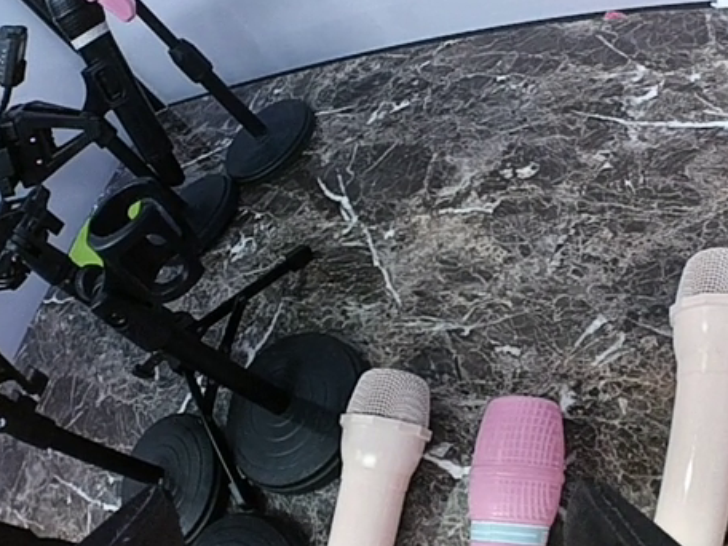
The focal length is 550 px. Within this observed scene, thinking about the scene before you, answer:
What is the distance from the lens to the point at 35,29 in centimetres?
68.8

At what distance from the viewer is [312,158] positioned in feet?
1.647

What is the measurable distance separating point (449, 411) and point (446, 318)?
0.201ft

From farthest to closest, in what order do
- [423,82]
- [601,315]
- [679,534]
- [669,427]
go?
[423,82], [601,315], [669,427], [679,534]

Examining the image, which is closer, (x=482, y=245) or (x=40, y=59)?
(x=482, y=245)

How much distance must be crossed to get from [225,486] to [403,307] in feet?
0.571

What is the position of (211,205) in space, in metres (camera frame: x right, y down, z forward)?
(-0.151, -0.066, 0.523)

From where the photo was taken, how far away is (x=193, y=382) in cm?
37.8

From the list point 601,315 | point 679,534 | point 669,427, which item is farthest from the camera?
point 601,315

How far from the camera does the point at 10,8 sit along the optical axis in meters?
0.645

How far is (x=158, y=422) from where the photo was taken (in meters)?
0.407

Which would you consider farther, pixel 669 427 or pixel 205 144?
pixel 205 144

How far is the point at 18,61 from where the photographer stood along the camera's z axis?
0.389 meters

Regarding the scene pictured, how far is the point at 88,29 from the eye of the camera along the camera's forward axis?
1.241 feet

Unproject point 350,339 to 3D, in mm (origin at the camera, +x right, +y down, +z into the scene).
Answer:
(-9, 45, 369)

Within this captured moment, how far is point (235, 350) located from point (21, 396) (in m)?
0.181

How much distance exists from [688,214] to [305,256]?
0.277m

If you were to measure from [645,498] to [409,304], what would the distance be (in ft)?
0.631

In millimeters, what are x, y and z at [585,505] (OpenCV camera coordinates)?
(42, 45, 93)

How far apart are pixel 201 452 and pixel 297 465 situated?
3.43 inches

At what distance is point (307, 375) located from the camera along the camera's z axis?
346mm

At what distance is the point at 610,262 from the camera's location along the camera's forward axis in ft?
0.966
